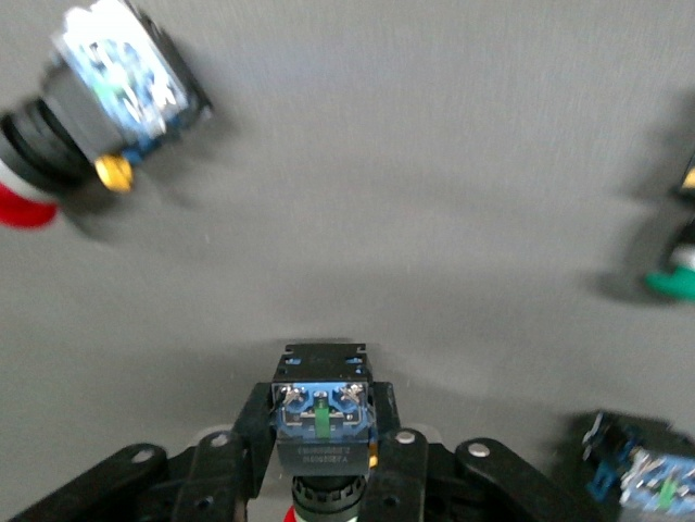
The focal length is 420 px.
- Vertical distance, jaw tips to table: 0.021 m.
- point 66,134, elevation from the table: 0.028 m.
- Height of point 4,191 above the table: 0.031 m.
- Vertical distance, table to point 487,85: 0.000 m.
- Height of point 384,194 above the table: 0.000 m.
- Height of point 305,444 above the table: 0.036 m.
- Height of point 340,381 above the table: 0.033 m.
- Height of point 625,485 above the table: 0.027 m.
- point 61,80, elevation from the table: 0.030 m.
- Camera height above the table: 0.164 m.
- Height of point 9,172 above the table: 0.032 m.
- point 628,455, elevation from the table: 0.021 m.
